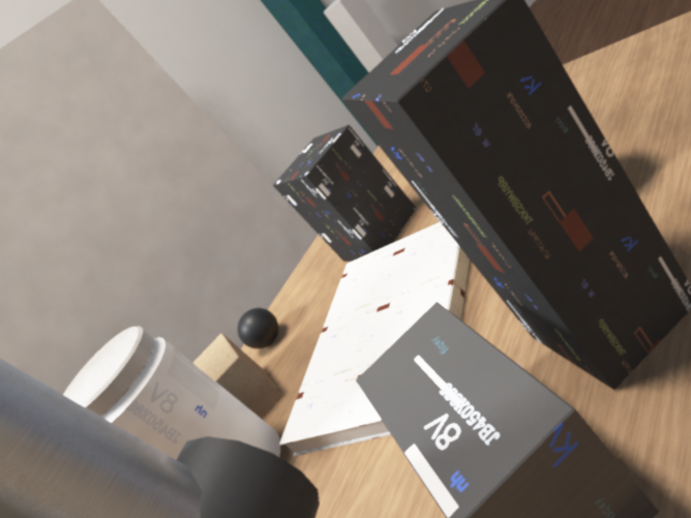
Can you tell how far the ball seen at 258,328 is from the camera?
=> Estimated at 0.587 m.
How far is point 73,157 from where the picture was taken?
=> I'd estimate 0.869 m.
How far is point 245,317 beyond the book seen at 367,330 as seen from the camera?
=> I'd say 0.120 m.
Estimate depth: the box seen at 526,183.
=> I'd estimate 0.253 m.
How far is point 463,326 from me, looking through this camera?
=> 0.293 m, roughly.
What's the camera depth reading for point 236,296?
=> 1.012 m or so.
